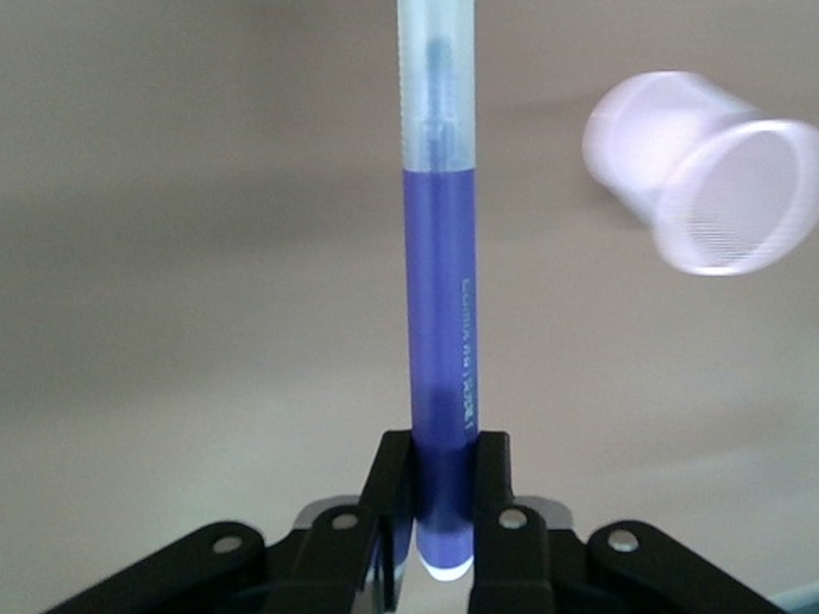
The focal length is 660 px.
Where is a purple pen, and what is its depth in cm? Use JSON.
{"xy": [435, 19], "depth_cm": 13.1}
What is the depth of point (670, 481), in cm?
62.4
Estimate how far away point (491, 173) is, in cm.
39.7
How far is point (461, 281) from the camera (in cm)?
14.1
